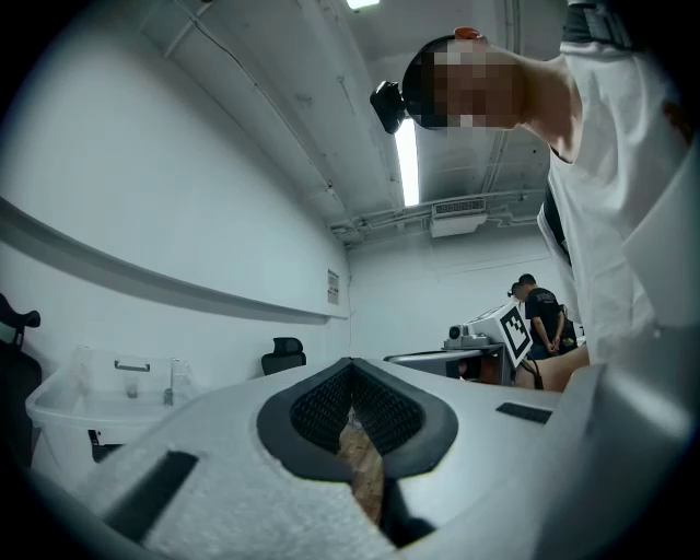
strip light (x, y):
(407, 165)
range to the spot at pixel (276, 289):
1.48 meters.
